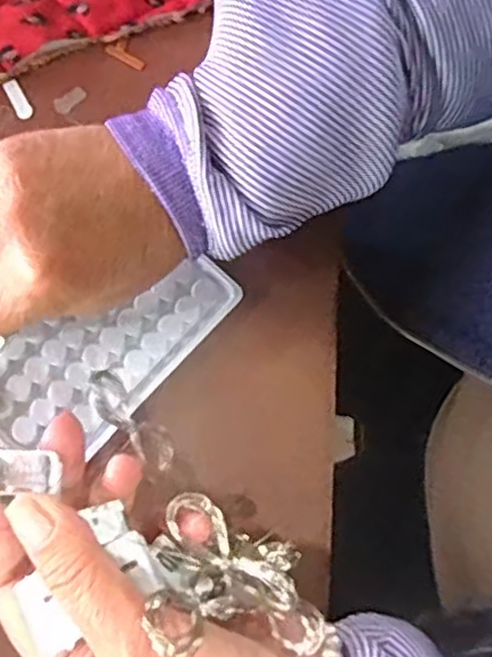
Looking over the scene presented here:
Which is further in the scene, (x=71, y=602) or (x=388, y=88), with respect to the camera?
(x=388, y=88)

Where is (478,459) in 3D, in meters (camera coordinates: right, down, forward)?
(0.123, 0.069, 0.419)

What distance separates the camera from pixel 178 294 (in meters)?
0.348

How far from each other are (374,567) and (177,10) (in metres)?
0.452

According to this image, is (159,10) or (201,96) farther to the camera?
(159,10)

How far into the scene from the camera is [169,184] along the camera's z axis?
11.22 inches

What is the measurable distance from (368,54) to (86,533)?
207 mm

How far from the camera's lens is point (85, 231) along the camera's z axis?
0.267 meters

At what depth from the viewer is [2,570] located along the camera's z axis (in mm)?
272

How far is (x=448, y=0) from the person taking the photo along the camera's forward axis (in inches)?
10.88

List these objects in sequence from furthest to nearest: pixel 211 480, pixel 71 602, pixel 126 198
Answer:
pixel 211 480 → pixel 126 198 → pixel 71 602

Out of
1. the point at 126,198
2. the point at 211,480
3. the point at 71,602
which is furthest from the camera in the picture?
the point at 211,480

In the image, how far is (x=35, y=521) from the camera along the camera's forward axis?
24.9 cm

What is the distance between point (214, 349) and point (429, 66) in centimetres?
15.4

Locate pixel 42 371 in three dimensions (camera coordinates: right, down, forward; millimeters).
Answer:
(-96, 20, 336)

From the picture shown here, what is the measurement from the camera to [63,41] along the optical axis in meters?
0.360

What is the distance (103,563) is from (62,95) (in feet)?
0.775

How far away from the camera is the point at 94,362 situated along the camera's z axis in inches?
13.31

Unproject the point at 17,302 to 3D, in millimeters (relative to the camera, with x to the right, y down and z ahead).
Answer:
(-87, -10, 266)

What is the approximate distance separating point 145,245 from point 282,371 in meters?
0.101

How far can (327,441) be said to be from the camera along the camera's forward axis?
34.9 cm

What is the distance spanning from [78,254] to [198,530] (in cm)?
11.0
